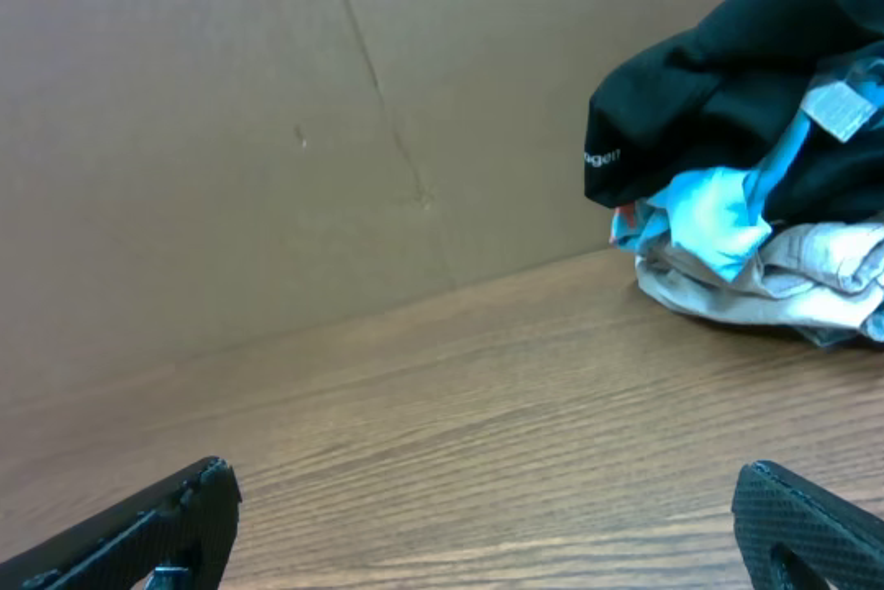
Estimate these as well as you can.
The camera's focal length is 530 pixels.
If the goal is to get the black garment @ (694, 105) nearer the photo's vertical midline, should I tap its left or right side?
right
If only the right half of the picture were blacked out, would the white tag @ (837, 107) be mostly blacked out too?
yes
